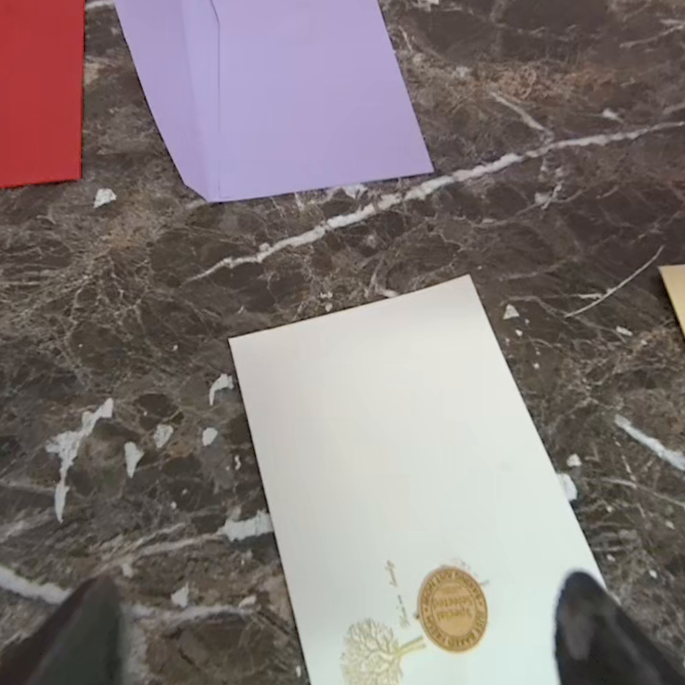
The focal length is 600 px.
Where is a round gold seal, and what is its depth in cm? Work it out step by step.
Pixel: (450, 606)
Opposite edges: (417, 609), (487, 609)
Size in pixels = 487 - 417 = 70 px
Actual size ≈ 2.5 cm
Distance from the camera = focal length * actual size / size in pixels = 600 * 2.5 / 70 = 21.4 cm
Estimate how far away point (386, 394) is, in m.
0.243
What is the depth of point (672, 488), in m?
0.236
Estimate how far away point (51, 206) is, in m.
0.270
